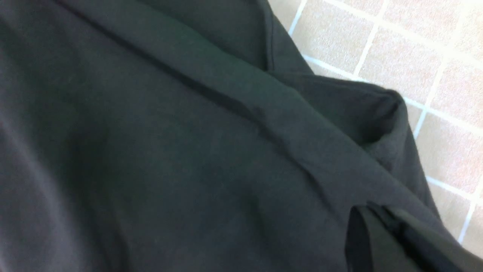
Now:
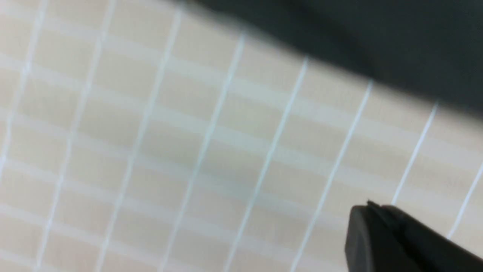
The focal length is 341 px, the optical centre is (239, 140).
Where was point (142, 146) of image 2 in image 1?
out of view
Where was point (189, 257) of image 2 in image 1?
out of view
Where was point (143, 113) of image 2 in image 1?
out of view
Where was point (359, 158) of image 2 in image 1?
out of view
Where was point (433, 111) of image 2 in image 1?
out of view
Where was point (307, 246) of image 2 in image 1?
out of view
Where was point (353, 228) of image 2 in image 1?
on the gripper
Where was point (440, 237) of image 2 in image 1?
on the gripper
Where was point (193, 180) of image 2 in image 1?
out of view
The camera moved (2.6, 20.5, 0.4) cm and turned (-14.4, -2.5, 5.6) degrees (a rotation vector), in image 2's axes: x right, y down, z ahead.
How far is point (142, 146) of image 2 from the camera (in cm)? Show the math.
Same point in image 1: out of view, so can't triangulate
Estimated depth ~ 24.0 cm
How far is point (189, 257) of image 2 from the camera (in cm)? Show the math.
Same point in image 1: out of view, so can't triangulate
Estimated depth ~ 25.5 cm
